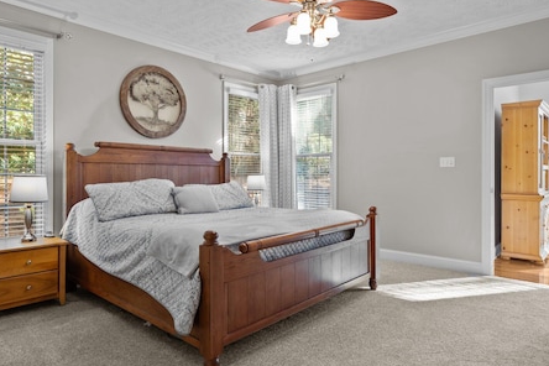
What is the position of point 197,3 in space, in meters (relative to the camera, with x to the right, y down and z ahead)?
(-0.69, -1.60, 3.43)

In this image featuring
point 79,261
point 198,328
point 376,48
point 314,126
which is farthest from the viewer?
point 314,126

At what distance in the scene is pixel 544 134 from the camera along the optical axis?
5.07 meters

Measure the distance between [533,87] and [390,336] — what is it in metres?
5.45

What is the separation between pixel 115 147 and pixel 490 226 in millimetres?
3905

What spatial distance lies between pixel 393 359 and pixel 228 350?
3.17 feet

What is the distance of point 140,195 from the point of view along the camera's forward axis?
11.4ft

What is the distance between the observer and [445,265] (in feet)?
14.0

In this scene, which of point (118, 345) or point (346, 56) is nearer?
point (118, 345)

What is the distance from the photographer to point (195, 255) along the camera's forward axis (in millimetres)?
2137

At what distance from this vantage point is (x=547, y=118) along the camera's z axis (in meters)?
5.19

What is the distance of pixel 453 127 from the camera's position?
13.8 feet

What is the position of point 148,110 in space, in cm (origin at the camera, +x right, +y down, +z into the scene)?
(-139, -80, 428)

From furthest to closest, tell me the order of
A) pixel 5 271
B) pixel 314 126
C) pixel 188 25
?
pixel 314 126, pixel 188 25, pixel 5 271

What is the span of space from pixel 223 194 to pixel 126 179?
98cm

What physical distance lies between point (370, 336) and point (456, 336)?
0.56 meters

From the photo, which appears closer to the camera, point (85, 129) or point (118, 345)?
point (118, 345)

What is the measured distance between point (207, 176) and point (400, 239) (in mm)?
2449

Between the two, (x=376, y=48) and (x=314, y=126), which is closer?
(x=376, y=48)

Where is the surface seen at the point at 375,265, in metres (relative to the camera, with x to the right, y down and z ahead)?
(0.92, 0.75, 3.53)

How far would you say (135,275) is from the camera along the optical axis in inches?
98.9

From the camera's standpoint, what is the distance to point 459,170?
4.17 metres

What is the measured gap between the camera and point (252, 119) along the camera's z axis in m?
5.51
